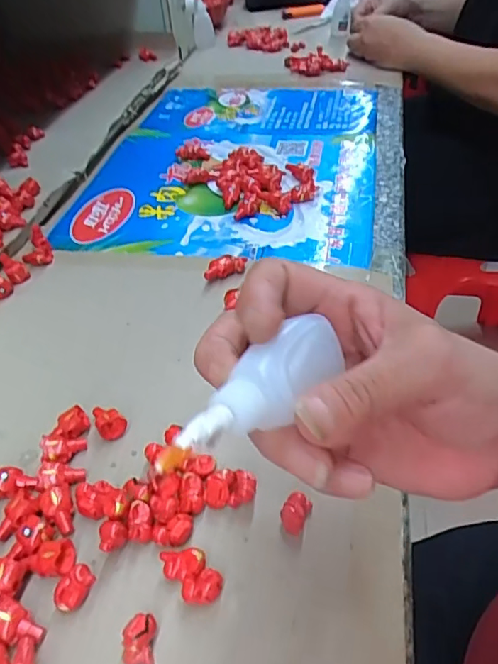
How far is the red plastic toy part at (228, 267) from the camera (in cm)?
42.6
